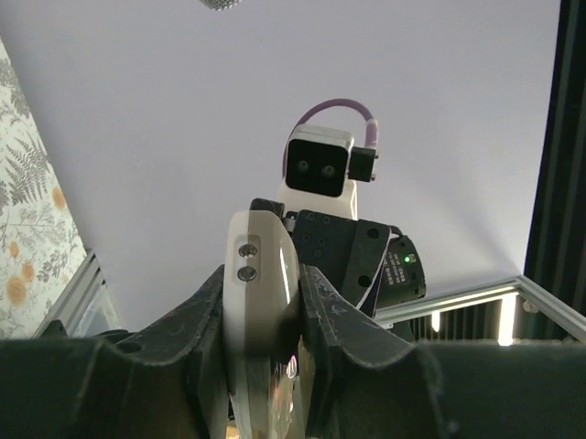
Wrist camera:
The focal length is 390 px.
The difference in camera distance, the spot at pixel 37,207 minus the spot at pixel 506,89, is -18.1 cm.
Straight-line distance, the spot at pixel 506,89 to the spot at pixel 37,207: 85.1 cm.
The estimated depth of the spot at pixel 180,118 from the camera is 69.3 cm.
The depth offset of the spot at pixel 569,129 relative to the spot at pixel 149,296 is 132.4 cm.
